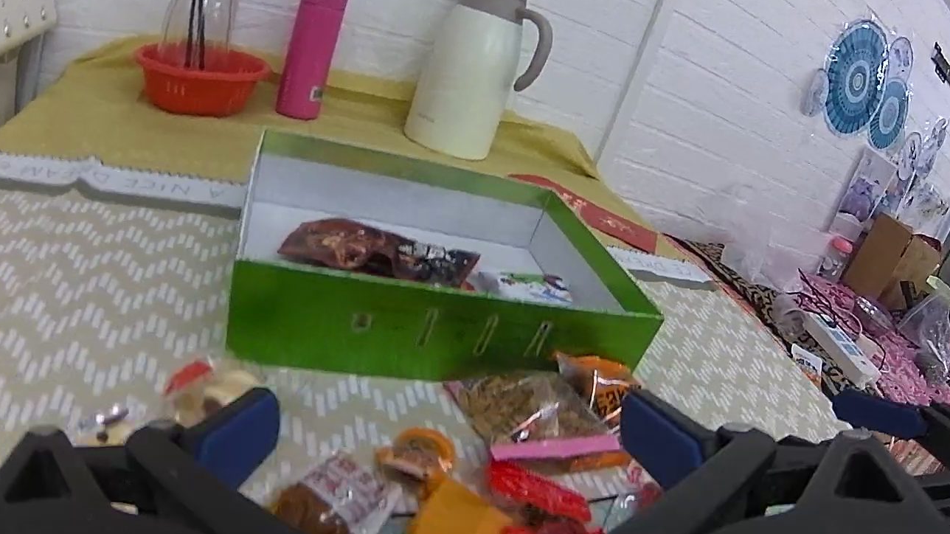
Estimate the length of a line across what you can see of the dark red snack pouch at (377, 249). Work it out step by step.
Physical size ≈ 14.8 cm
Opposite edges: (286, 235), (476, 265)
Size in pixels = √((476 − 286)² + (265 − 235)²) = 192 px
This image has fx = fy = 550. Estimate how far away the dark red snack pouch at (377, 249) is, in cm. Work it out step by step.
Distance = focal length × physical size ÷ size in pixels = 550 × 14.8 ÷ 192 = 42.4 cm
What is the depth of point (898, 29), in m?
1.030
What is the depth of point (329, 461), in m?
0.230
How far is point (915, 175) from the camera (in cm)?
135.1
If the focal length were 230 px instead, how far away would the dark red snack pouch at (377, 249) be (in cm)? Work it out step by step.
Distance = focal length × physical size ÷ size in pixels = 230 × 14.8 ÷ 192 = 17.7 cm
